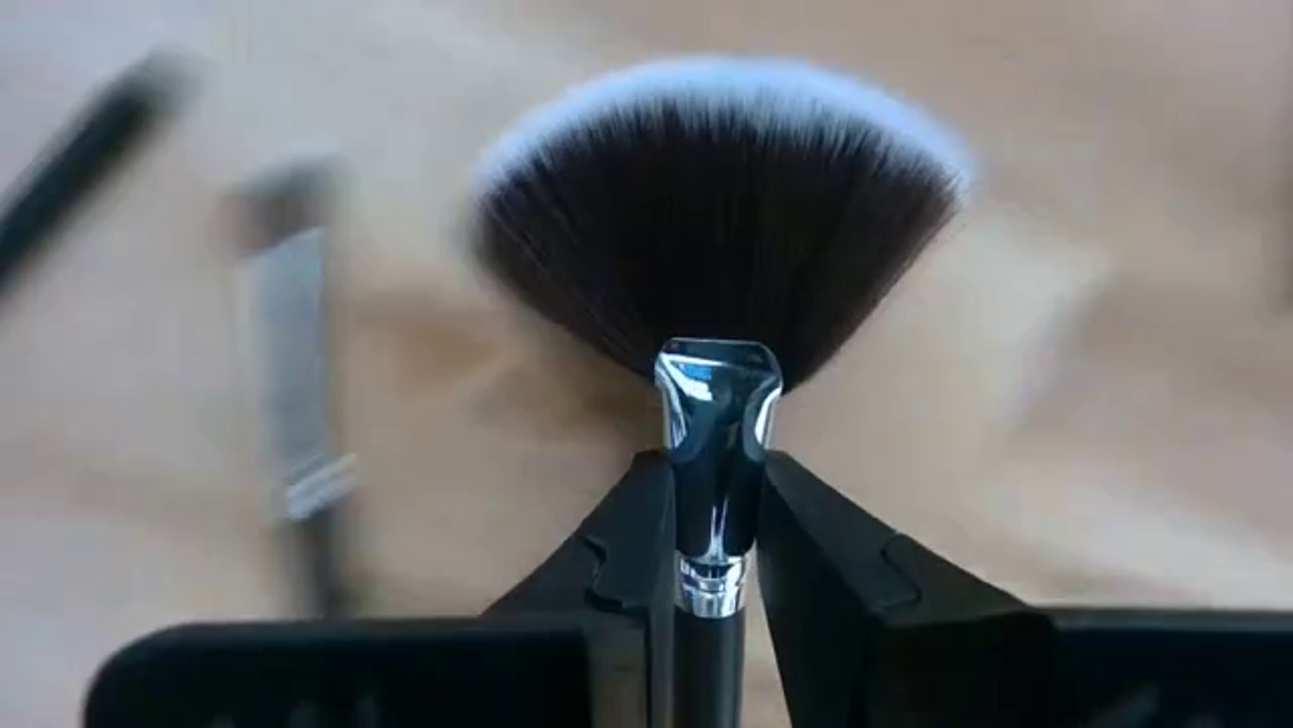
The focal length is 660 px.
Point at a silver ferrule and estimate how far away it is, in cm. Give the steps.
Position in the image: (716, 375)
Opposite edges: (718, 340), (718, 617)
Span in the image = 617 − 340 = 277 px
Real span ≈ 4.5 cm
Distance = focal length × real span / span in the image = 660 × 4.5 / 277 = 10.7 cm
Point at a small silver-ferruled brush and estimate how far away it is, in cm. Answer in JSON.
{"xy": [285, 274], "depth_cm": 10.4}
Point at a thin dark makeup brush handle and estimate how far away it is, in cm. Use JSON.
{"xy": [708, 640], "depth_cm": 10.9}
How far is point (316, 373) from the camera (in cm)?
10.8
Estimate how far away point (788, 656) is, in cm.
8.5
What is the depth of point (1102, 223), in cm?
11.3
